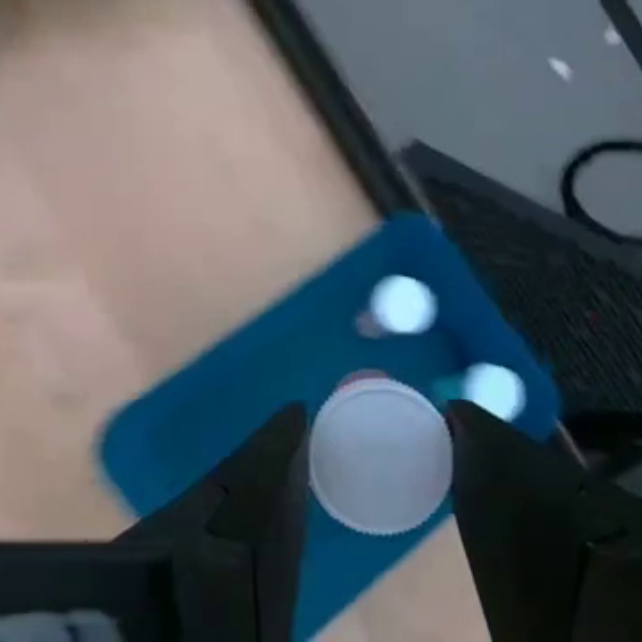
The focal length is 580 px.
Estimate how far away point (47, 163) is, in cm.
31.0
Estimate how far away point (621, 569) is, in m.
0.053
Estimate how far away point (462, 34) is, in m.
1.239
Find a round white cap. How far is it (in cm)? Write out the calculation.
Pixel: (380, 437)
Edges: (380, 380), (380, 534)
Apparent size = 534 − 380 = 154 px
Real size ≈ 2.7 cm
Distance from the camera = focal length × real size / apparent size = 580 × 2.7 / 154 = 10.2 cm
